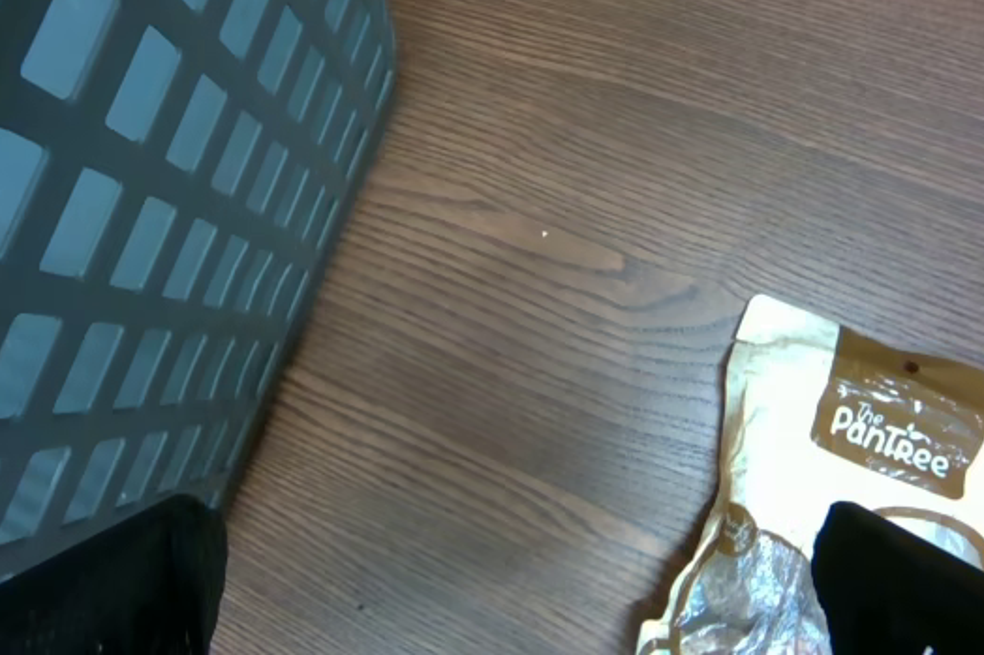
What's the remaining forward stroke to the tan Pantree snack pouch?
Around 15.5 cm forward.
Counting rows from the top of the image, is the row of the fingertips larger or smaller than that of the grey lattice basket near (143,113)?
The row number is larger for the fingertips.
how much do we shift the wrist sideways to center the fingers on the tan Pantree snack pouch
16.3 cm right.
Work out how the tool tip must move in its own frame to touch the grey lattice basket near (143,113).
You'd move 8.9 cm left, 5.2 cm up and 8.6 cm forward.
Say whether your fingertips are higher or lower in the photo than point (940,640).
The fingertips are higher in the photo.
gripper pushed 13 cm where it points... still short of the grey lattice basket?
no
